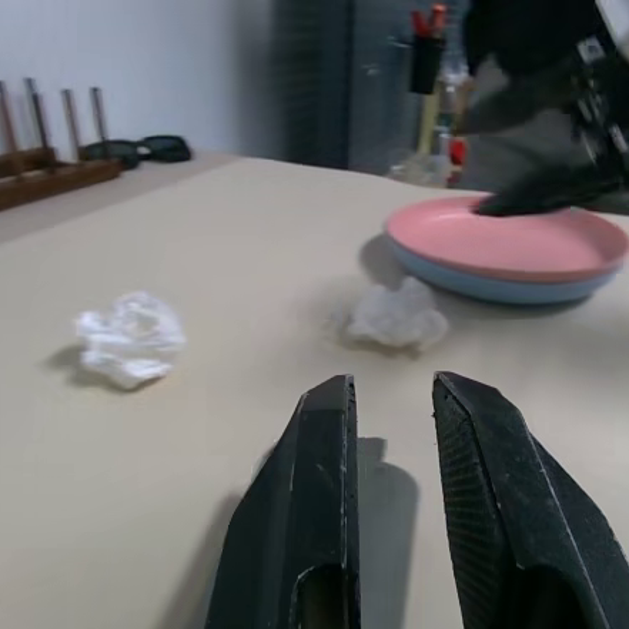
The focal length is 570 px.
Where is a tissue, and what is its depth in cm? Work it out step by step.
Pixel: (134, 341)
Edges: (82, 361), (178, 321)
Size in the image = √((178 - 82)² + (361 - 321)²) = 104 px
Actual size ≈ 5.5 cm
Depth = focal length · actual size / size in the image = 570 · 5.5 / 104 = 30.1 cm
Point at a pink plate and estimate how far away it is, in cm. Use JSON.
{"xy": [565, 246], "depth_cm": 50.7}
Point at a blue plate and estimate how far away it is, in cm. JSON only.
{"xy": [467, 284], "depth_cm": 40.1}
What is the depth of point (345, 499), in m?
0.064
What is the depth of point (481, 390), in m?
0.083
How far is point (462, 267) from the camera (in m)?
0.394
